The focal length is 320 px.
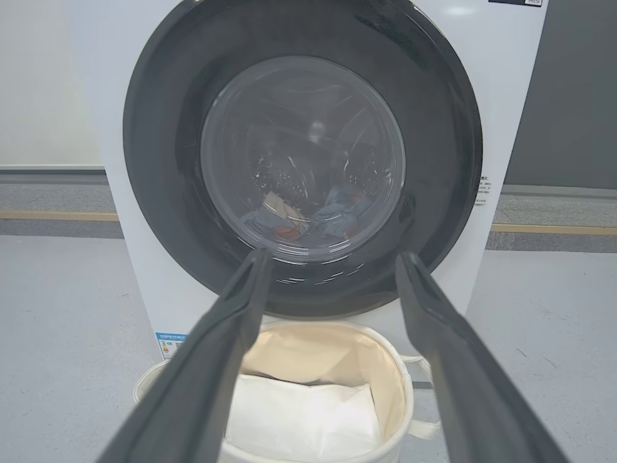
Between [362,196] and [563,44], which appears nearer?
[362,196]

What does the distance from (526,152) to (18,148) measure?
2282 millimetres

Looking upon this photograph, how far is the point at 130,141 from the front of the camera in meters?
0.434

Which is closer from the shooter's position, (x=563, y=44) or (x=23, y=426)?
(x=23, y=426)

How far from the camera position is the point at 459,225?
436 millimetres

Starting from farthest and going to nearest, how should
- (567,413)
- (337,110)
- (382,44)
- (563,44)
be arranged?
(563,44)
(567,413)
(337,110)
(382,44)

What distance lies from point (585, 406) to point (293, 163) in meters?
0.797

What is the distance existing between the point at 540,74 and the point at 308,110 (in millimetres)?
1236

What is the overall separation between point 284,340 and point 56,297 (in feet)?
2.722

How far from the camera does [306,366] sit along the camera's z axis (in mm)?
588

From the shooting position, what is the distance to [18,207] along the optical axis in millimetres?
1345

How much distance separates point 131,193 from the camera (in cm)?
50.9

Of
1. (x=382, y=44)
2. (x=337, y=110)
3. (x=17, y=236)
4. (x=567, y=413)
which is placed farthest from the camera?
(x=17, y=236)

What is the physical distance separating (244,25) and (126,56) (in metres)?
0.160

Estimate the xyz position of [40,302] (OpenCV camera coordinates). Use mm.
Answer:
(-783, 208, 977)

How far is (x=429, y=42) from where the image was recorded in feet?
1.115

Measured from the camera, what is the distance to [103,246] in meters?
1.282

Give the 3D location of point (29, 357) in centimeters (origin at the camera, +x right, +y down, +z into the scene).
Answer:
(-66.0, 29.8, 78.8)

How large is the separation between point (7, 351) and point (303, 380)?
75.4 cm

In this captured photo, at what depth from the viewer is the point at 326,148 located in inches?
19.30

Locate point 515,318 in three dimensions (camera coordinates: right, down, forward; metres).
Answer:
(0.604, 0.257, 0.850)

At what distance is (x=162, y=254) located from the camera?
1.802 feet

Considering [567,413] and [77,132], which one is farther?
[77,132]
